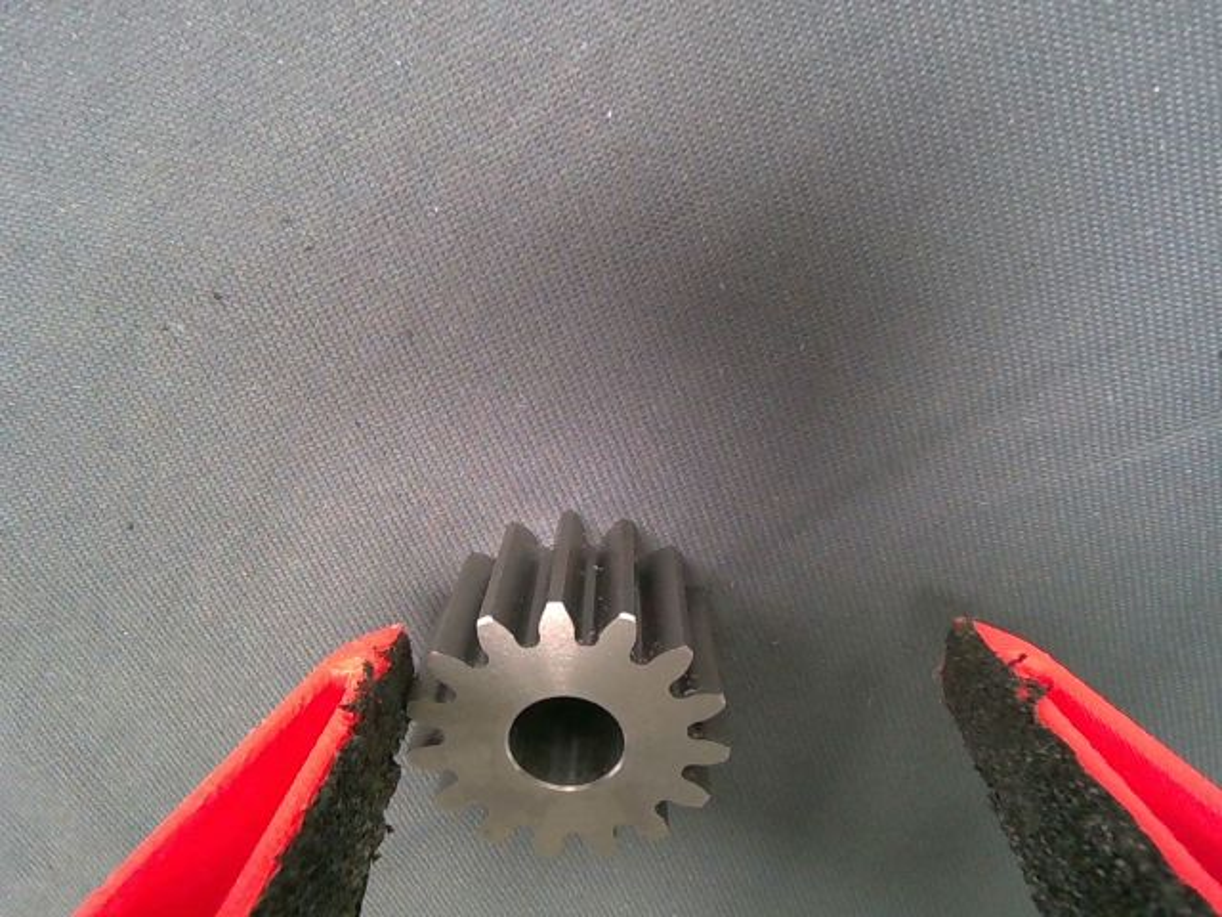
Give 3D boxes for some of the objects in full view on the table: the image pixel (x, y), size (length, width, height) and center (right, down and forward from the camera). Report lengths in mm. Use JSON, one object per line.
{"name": "metal gear", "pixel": [568, 688], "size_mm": [38, 37, 26], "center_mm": [-5, 30, 102]}

